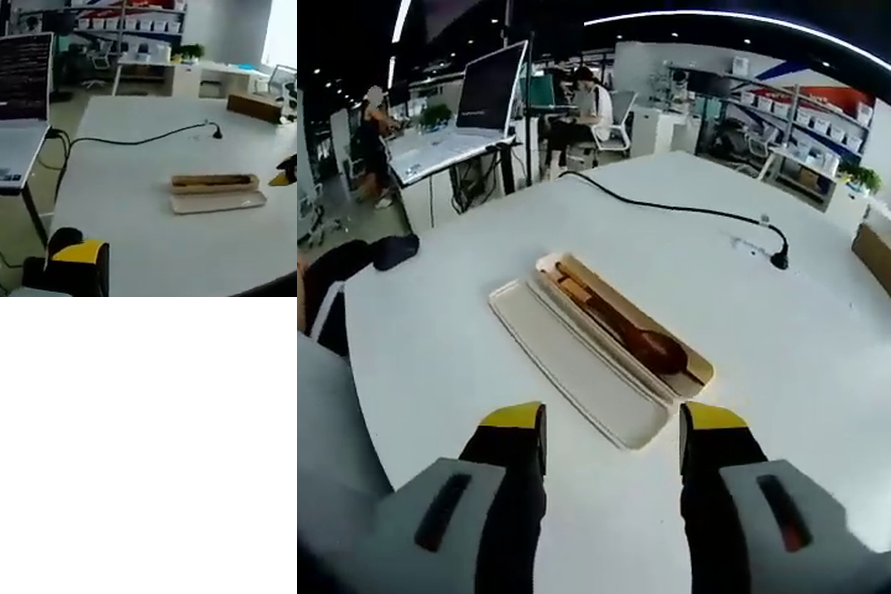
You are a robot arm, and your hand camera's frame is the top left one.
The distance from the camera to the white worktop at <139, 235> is 43.2 centimetres.
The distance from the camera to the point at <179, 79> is 339.6 centimetres.
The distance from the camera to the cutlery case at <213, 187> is 54.4 centimetres.
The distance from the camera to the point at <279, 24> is 354.4 centimetres.
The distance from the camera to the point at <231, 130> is 94.9 centimetres.
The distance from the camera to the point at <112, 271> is 35.3 centimetres.
